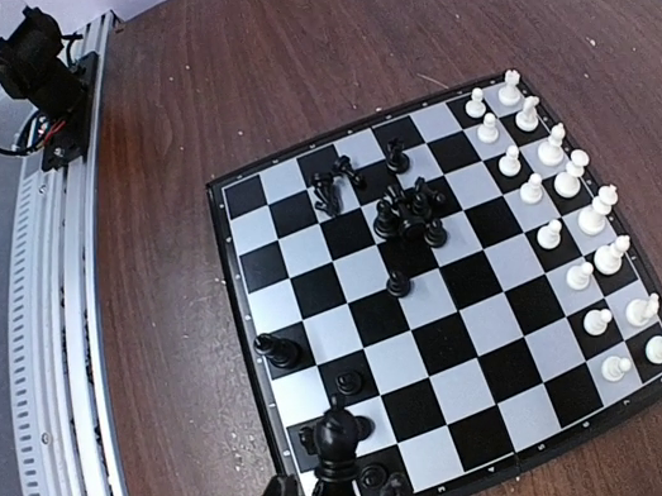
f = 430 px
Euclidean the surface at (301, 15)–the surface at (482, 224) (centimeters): 31.9
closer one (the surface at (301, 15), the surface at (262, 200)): surface at (262, 200)
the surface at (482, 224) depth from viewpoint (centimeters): 27.8
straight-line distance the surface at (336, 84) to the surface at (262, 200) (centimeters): 13.9
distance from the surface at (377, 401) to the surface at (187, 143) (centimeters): 29.1
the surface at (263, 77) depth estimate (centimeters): 40.3
